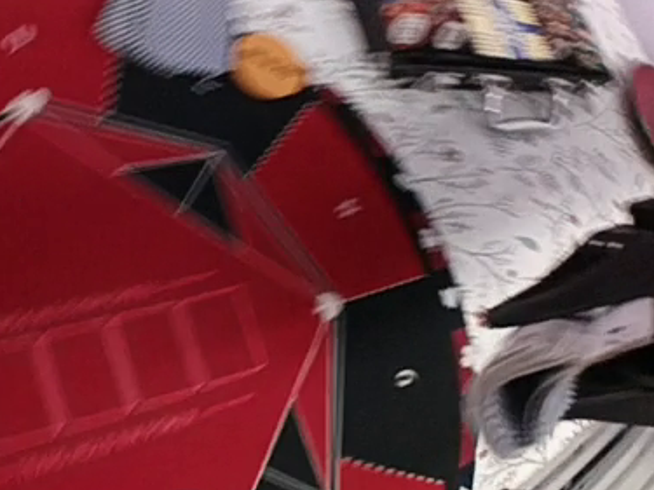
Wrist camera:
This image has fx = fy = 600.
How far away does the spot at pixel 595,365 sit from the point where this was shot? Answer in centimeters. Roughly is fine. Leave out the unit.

23

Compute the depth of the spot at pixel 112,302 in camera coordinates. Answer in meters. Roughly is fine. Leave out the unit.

0.28

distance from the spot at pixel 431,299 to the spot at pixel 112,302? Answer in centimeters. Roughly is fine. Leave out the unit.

20

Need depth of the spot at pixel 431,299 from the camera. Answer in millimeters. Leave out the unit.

384

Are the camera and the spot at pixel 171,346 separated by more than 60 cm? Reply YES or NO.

NO

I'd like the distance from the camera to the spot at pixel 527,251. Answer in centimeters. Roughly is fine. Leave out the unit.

45

